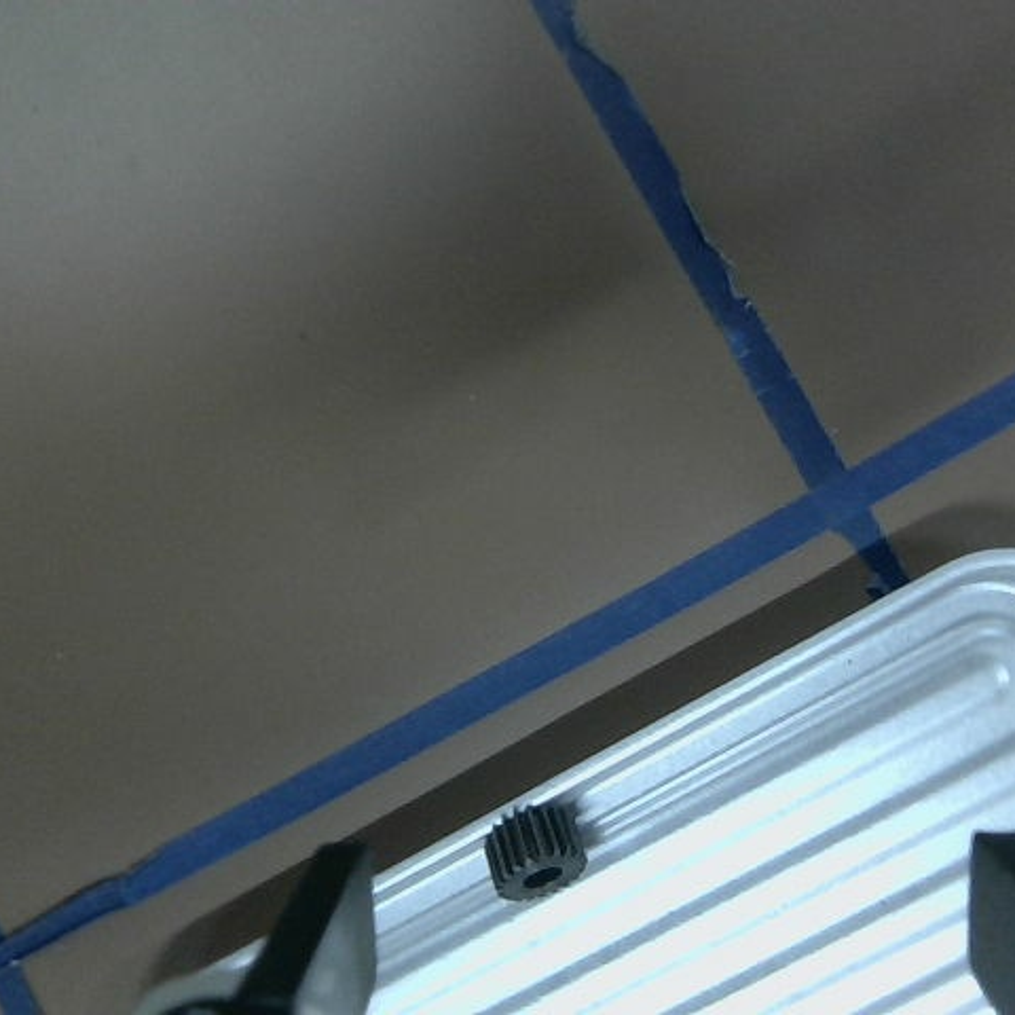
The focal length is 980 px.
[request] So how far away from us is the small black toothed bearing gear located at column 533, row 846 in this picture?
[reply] 8.6 in from the camera.
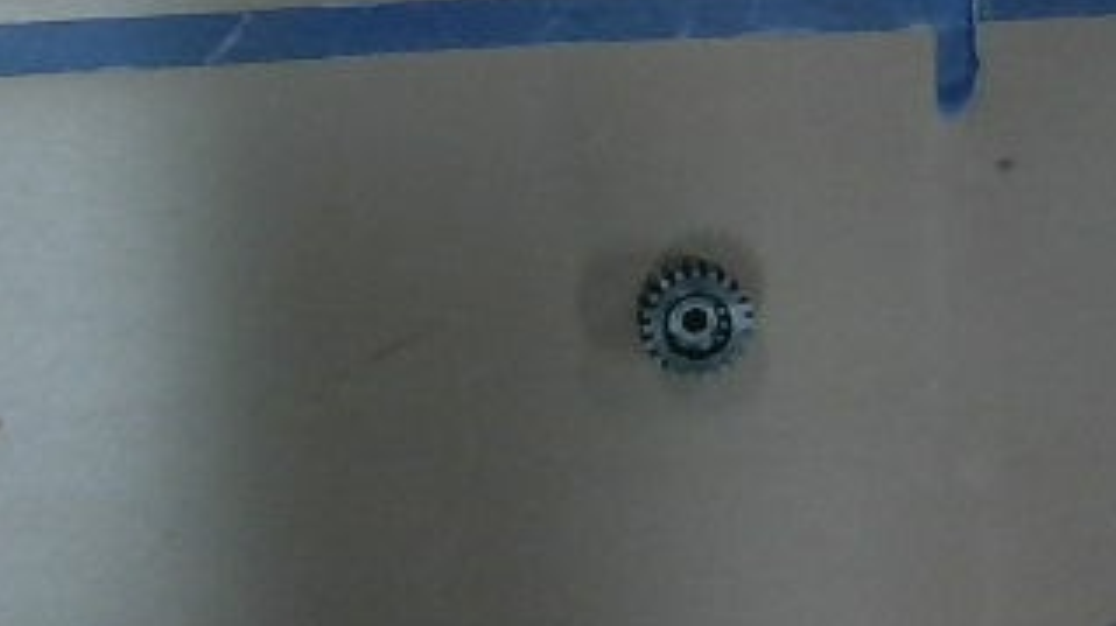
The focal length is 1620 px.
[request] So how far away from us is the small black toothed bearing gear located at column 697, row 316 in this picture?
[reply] 12.4 in from the camera.
